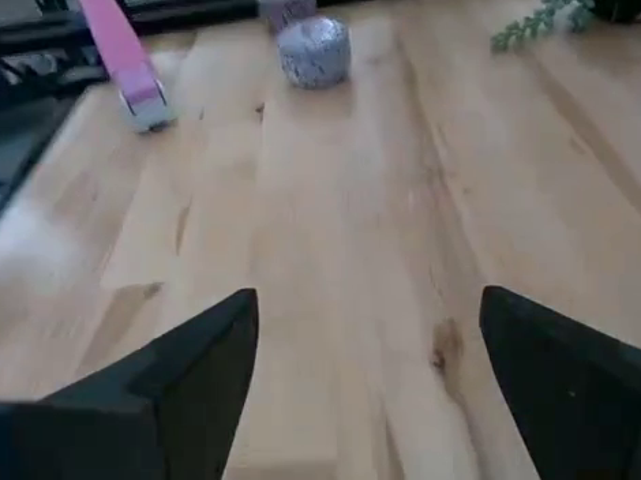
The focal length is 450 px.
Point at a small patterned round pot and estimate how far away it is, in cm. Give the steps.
Location: (314, 38)
Opposite edges: (278, 52), (349, 52)
Size in pixels = 349 - 278 = 71 px
Real size ≈ 5.8 cm
Distance = focal length · real size / size in pixels = 450 · 5.8 / 71 = 36.8 cm
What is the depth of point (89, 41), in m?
0.511
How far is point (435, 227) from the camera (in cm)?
25.3
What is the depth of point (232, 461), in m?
0.177
